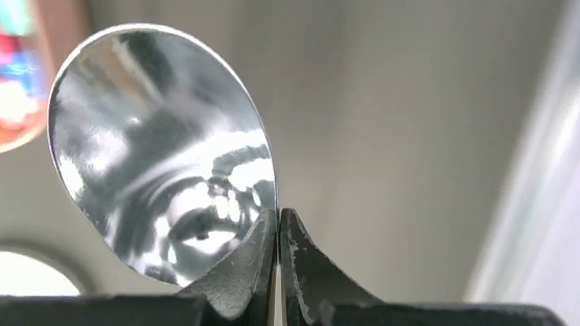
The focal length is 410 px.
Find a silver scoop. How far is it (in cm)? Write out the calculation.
Location: (158, 140)
Endpoints: (79, 208), (241, 83)
Apparent span = √((241 − 79)² + (208 − 83)²) = 205 px
Real span ≈ 7.2 cm
Depth = focal length × real span ÷ apparent span = 410 × 7.2 ÷ 205 = 14.4 cm
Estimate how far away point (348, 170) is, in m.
0.215
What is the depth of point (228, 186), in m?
0.153
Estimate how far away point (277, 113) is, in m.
0.201
